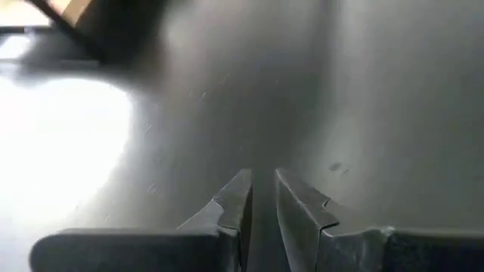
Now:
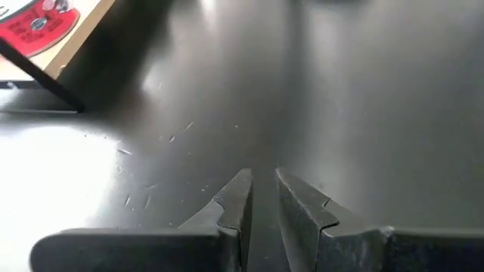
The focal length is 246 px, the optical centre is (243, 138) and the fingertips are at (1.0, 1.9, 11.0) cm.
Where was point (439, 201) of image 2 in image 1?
out of view
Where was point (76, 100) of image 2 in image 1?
[98, 51]
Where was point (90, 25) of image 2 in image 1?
out of view
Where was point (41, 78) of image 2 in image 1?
[60, 22]
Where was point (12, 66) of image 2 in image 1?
[29, 7]
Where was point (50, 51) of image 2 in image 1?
out of view
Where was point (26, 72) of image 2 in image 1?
[44, 13]
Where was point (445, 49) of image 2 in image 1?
out of view
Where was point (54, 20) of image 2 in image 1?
out of view
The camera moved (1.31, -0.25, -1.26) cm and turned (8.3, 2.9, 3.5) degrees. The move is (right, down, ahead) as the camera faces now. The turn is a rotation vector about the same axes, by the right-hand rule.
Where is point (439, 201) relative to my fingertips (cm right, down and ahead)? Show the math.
In image 1: out of view, so can't triangulate
Depth ≈ 12.2 cm
Right of the camera ≈ 9.9 cm
Down from the camera ≈ 3.2 cm
From the fingertips = (right, down, depth) - fingertips = (9.9, 3.2, 12.2) - (1.0, 1.9, 11.0) = (8.9, 1.3, 1.2) cm
If I closed now, would that point be between the fingertips? no
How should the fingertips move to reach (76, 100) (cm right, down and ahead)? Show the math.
In image 1: (98, 51)
Lens distortion: small
Corrected for the turn = (98, 51) rotated by (-8.3, -2.9, -3.5) degrees = (83, 96)
Disparity in x = 83 - 76 = 7 px, too small to triangulate
Depth ≈ 22.0 cm
Right of the camera ≈ -15.1 cm
Down from the camera ≈ -3.4 cm
From the fingertips = (right, down, depth) - fingertips = (-15.1, -3.4, 22.0) - (1.0, 1.9, 11.0) = (-16.1, -5.3, 11.0) cm
If I closed now, would that point be between the fingertips? no
